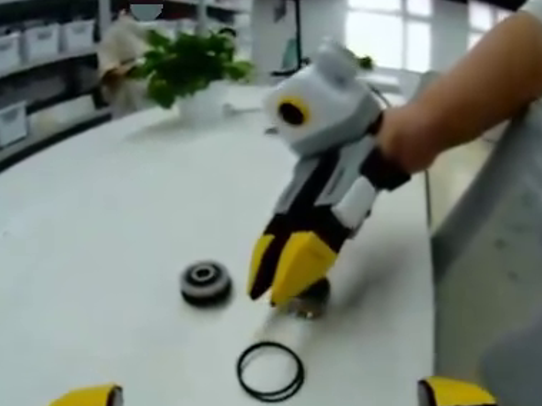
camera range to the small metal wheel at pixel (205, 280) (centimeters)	24
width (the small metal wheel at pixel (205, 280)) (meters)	0.04
